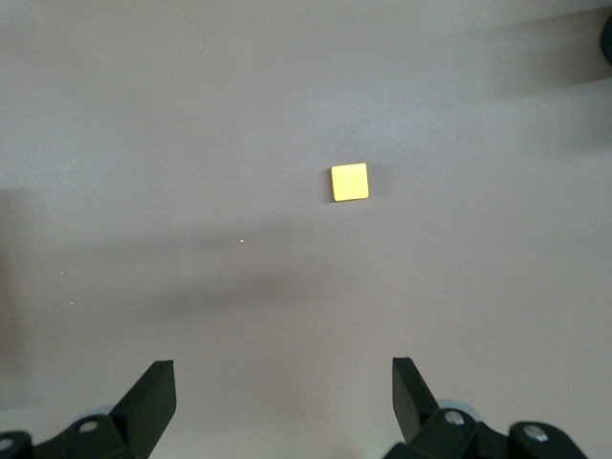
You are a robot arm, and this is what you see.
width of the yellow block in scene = 5 cm
